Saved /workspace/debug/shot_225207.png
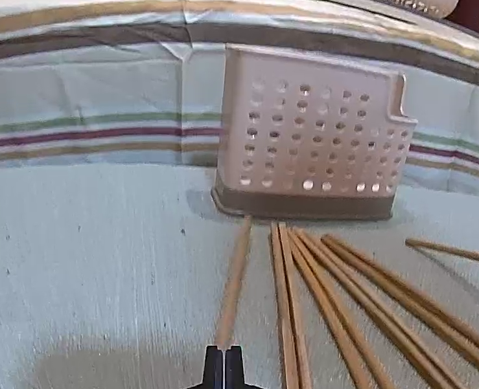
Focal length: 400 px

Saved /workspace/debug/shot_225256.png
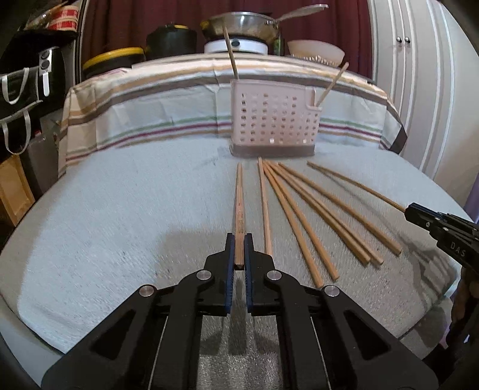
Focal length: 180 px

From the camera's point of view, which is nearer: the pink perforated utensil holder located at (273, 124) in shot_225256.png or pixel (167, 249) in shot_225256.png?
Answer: Pixel (167, 249) in shot_225256.png
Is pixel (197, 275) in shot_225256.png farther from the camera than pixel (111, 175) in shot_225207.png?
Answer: No
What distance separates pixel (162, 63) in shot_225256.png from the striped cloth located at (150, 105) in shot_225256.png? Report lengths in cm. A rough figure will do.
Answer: About 16 cm
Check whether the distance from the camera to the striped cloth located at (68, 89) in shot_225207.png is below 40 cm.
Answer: No
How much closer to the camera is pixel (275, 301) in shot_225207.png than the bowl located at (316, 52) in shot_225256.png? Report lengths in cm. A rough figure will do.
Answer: 22 cm
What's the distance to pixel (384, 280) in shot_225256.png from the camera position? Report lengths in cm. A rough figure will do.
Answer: About 13 cm
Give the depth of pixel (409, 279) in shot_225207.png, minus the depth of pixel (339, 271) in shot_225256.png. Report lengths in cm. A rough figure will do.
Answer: 15 cm
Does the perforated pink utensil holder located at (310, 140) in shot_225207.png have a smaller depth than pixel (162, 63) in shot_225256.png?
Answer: Yes
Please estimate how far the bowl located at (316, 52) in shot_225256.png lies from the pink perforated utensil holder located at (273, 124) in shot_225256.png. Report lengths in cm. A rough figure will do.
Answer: About 45 cm
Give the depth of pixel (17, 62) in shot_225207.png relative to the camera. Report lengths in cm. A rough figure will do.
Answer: About 47 cm
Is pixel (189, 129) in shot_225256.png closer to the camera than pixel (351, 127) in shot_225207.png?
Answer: No
